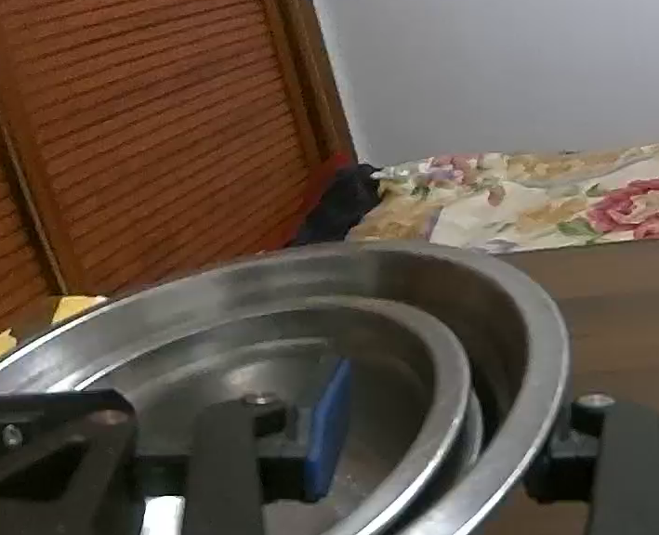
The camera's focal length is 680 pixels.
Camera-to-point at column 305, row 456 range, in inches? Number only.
3.8
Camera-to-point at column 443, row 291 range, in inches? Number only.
6.9
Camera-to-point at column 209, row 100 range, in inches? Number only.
49.5
